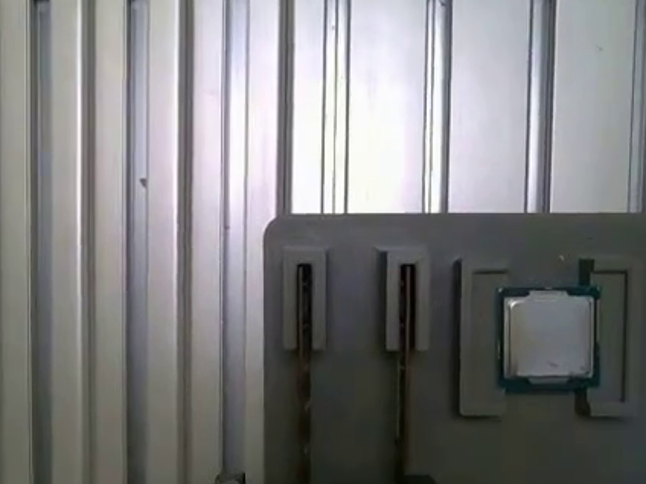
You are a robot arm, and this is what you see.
**Question:** Would you mind estimating how wide the square silver processor chip is? Use mm. Answer in JSON.
**Answer:** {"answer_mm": 33}

**Question:** Camera distance of the square silver processor chip? Use mm. Answer in JSON.
**Answer:** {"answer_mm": 215}

